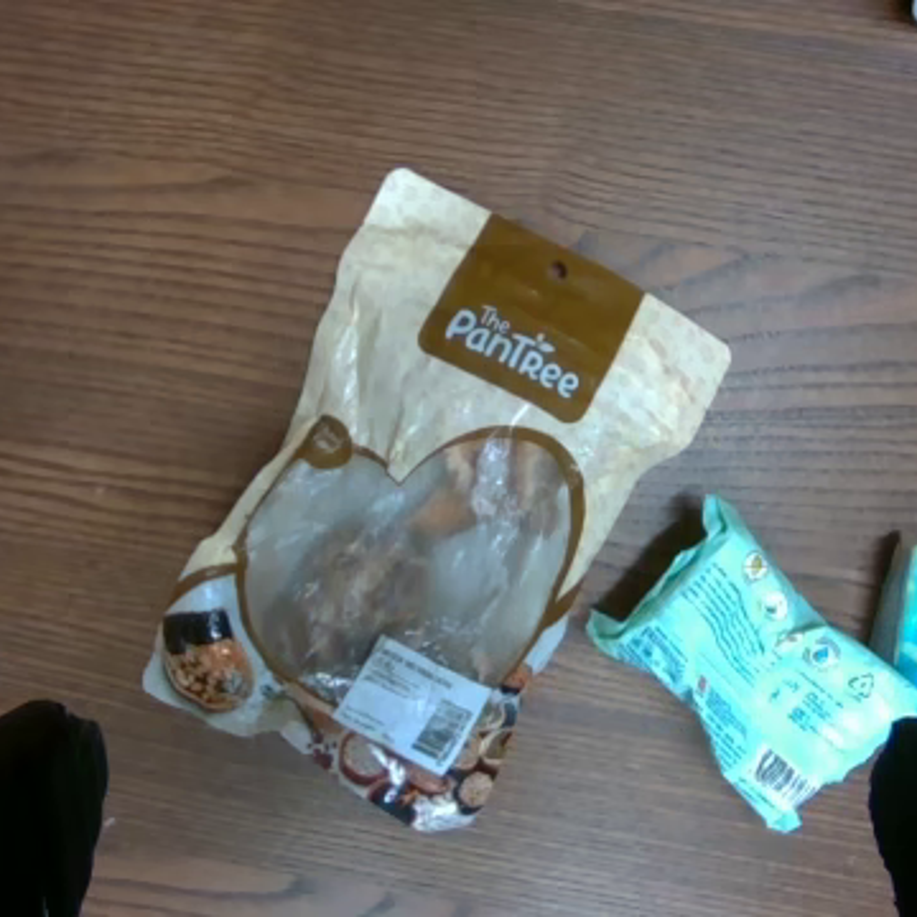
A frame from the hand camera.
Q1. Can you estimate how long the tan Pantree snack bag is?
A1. About 8.5in

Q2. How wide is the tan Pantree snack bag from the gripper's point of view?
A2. About 5.1in

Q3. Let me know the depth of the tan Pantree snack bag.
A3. About 12.0in

